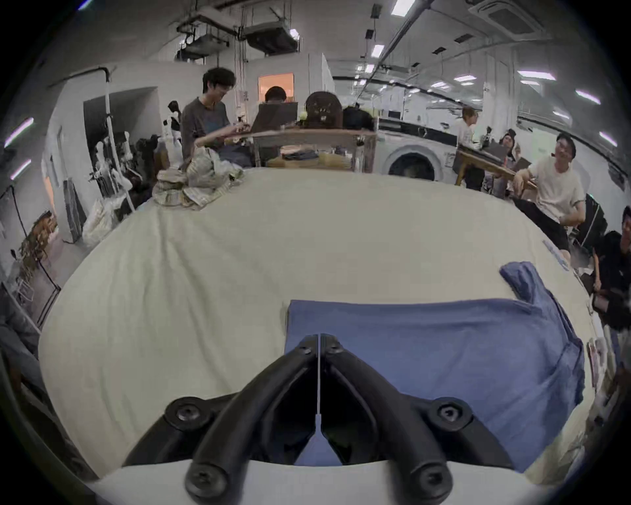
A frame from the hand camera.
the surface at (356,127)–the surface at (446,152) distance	0.629 m
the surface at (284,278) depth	0.281 m
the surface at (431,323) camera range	0.213 m
